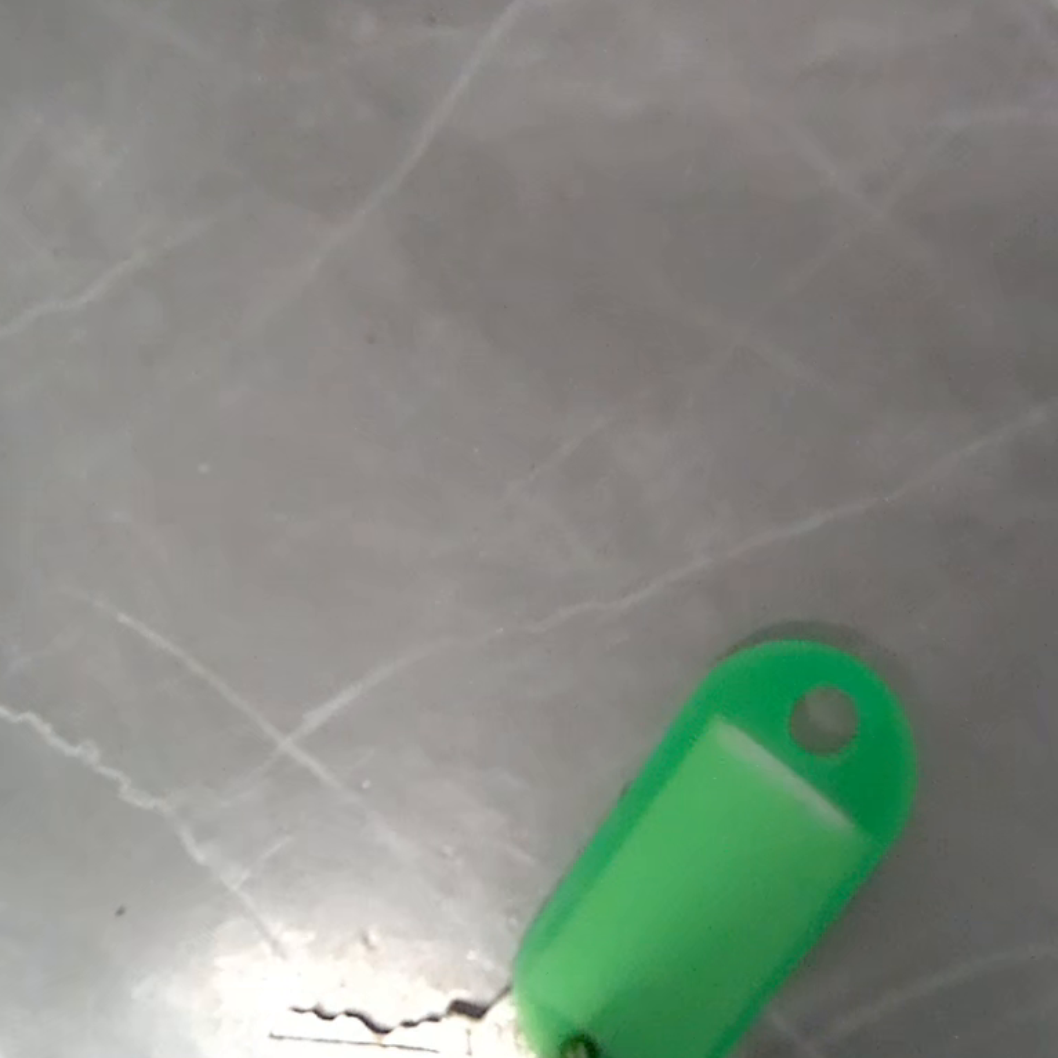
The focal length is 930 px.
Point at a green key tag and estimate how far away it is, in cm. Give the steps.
Position in the image: (745, 836)
Edge pixels: (592, 1045), (865, 666)
Size in pixels = sqrt((865 - 592)^2 + (1045 - 666)^2) = 467 px
Real size ≈ 4.4 cm
Depth = focal length * real size / size in pixels = 930 * 4.4 / 467 = 8.8 cm
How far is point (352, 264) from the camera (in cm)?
8.5
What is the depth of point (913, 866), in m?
0.09
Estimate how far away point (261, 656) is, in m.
0.09
